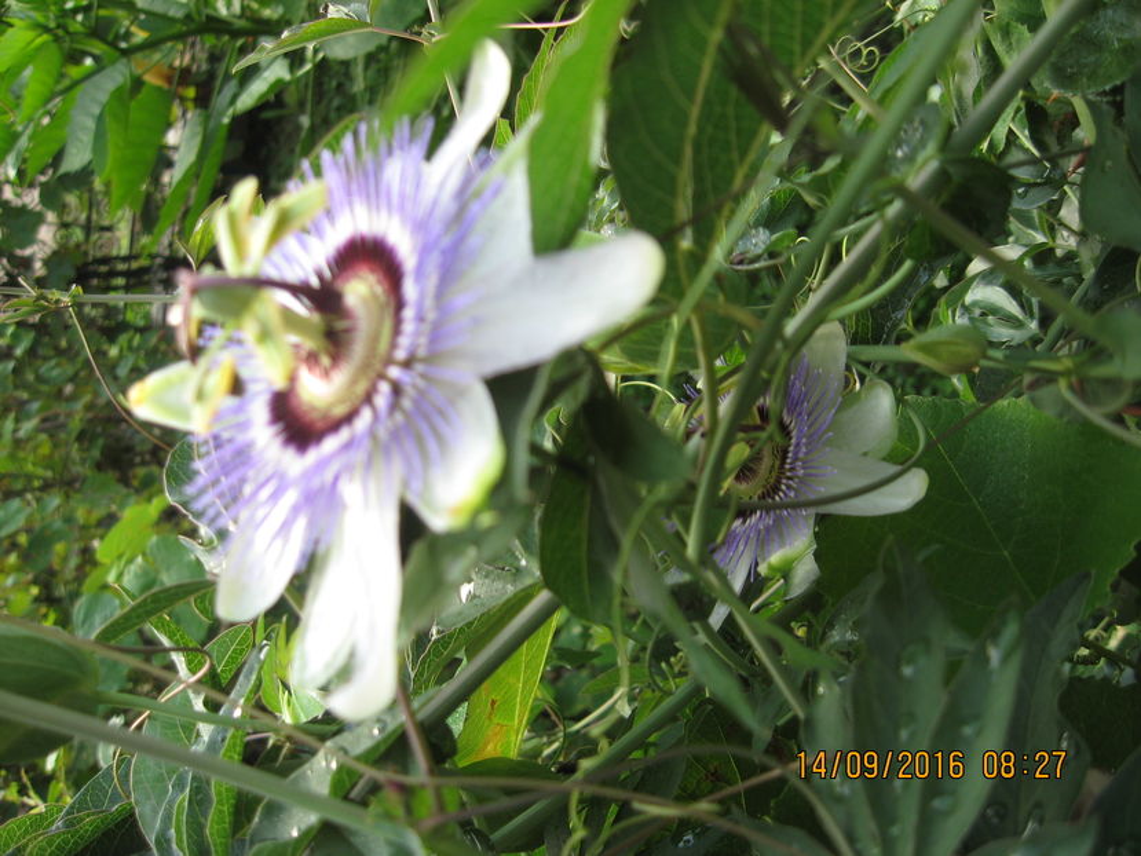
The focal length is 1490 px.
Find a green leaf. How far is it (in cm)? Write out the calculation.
Position in the image: (304, 37)
Opposite edges: (234, 65), (366, 21)
Apparent size = √((366 - 234)² + (65 - 21)²) = 139 px
Actual size ≈ 3.3 cm
Distance = focal length · actual size / apparent size = 1490 · 3.3 / 139 = 35.4 cm
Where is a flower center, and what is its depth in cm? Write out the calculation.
Position in the image: (347, 347)
Opposite edges: (300, 446), (386, 248)
Apparent size = √((386 - 300)² + (446 - 248)²) = 216 px
Actual size ≈ 3.1 cm
Distance = focal length · actual size / apparent size = 1490 · 3.1 / 216 = 21.4 cm
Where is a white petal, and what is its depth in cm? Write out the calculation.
Position in the image: (355, 606)
Opposite edges: (342, 716), (372, 474)
Apparent size = √((372 - 342)² + (716 - 474)²) = 244 px
Actual size ≈ 3.2 cm
Distance = focal length · actual size / apparent size = 1490 · 3.2 / 244 = 19.5 cm
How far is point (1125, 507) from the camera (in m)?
0.261
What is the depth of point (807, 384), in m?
0.279
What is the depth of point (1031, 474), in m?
0.272
